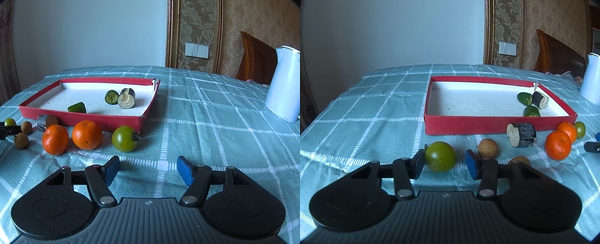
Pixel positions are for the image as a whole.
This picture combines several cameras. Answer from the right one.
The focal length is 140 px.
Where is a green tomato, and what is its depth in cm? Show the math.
Pixel: (440, 156)
Edges: (439, 141), (442, 172)
Apparent size = sqrt((442 - 439)^2 + (172 - 141)^2) = 31 px
True size: about 3.3 cm
Depth = focal length * true size / apparent size = 140 * 3.3 / 31 = 14.9 cm
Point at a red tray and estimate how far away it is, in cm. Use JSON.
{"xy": [496, 125], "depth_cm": 19.1}
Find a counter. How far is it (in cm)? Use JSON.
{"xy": [356, 121], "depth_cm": 23.1}
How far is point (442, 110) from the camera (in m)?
0.26
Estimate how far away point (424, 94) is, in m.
0.33
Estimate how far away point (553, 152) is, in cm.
14.4
